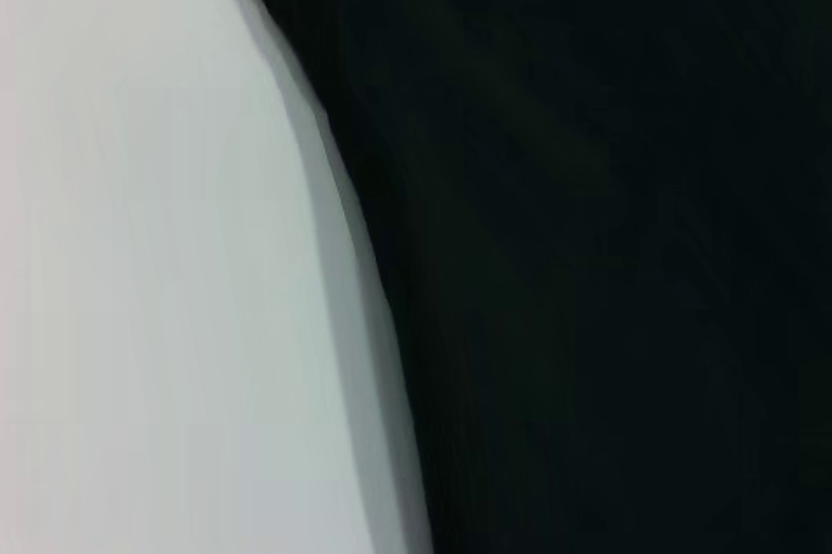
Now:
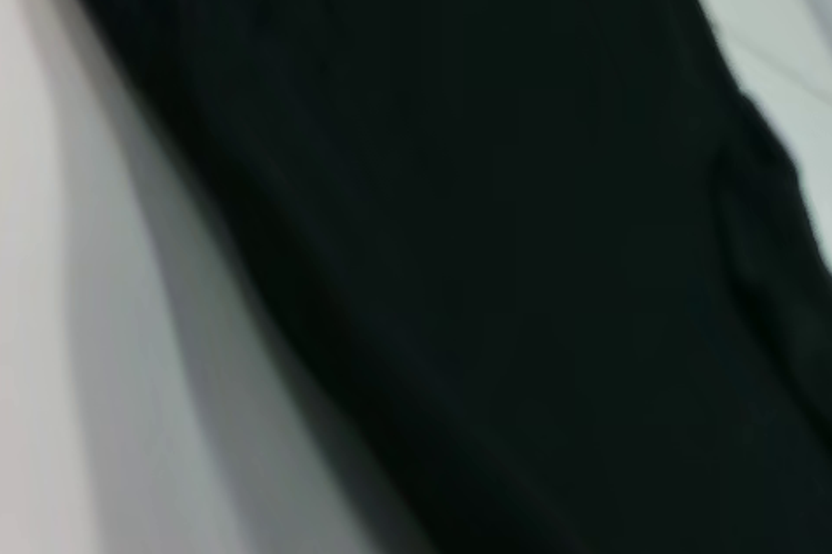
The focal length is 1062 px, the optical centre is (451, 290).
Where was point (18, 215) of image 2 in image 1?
[319, 371]
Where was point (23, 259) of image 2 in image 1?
[329, 415]
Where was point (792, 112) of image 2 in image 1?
out of view
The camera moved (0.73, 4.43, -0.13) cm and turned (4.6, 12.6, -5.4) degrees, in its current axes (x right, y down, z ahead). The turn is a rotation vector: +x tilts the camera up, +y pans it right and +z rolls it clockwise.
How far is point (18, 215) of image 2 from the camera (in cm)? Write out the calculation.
Match in image 1: (319, 371)
Lens distortion: small
With the camera's turn undone = (319, 371) rotated by (-4.6, -12.6, 5.4) degrees = (57, 439)
Parallax in y = 439 - 215 = 224 px
Pixels from centre = 439 - 290 = 149 px
Depth = (focal length * move down - pixels from centre * move ahead) / parallax = (1062 * 4.43 - 149 * (-0.13)) / 224 = (4704.66 - (-19.37)) / 224 = 4724.03 / 224 = 21.1 cm
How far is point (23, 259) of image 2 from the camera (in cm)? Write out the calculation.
Match in image 1: (329, 415)
Lens distortion: small
With the camera's turn undone = (329, 415) rotated by (-4.6, -12.6, 5.4) degrees = (63, 487)
Parallax in y = 487 - 259 = 228 px
Pixels from centre = 487 - 290 = 197 px
Depth = (focal length * move down - pixels from centre * move ahead) / parallax = (1062 * 4.43 - 197 * (-0.13)) / 228 = (4704.66 - (-25.61)) / 228 = 4730.27 / 228 = 20.7 cm
